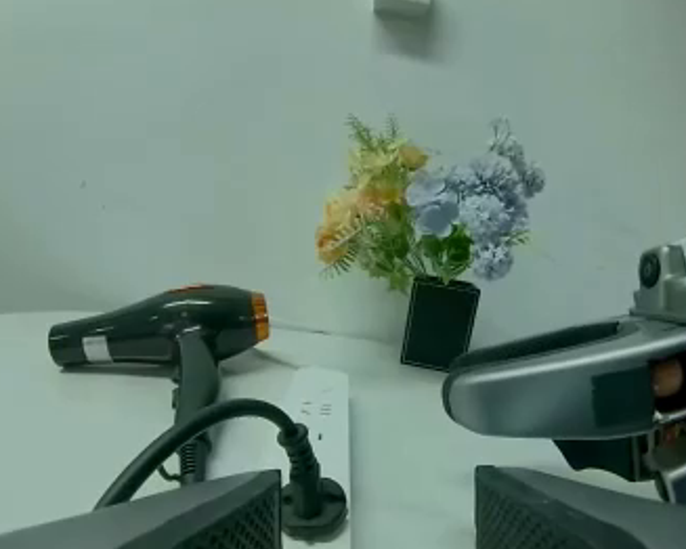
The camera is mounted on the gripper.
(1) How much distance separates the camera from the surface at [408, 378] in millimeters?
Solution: Its depth is about 383 mm.
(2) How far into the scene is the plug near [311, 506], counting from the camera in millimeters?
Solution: I'd estimate 124 mm.
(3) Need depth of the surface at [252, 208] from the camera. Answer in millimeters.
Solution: About 514 mm.
